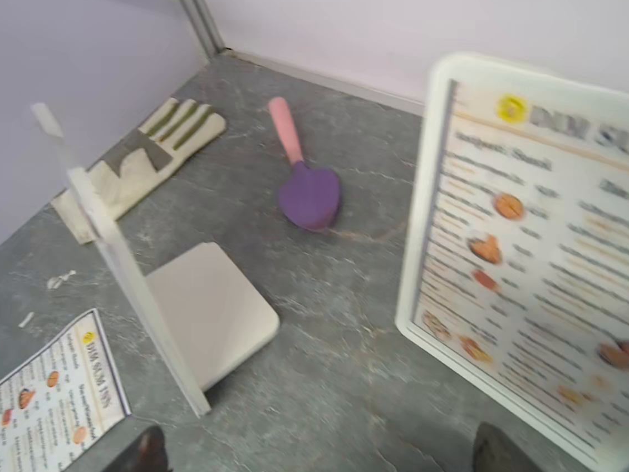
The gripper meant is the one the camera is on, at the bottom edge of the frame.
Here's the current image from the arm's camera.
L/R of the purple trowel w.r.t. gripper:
left
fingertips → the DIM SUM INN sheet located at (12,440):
17 inches
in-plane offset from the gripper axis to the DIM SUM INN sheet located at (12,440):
12 inches to the left; 10 inches down
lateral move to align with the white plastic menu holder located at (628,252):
5 inches to the right
